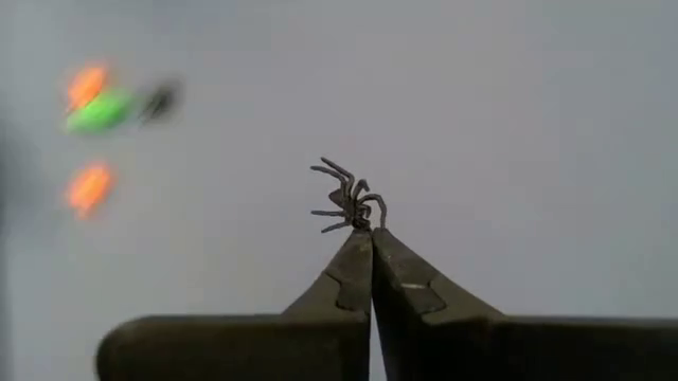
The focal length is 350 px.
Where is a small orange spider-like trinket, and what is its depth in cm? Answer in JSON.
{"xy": [90, 185], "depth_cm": 24.2}
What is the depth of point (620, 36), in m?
0.204
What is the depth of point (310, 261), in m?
0.211
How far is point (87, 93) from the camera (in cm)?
25.3
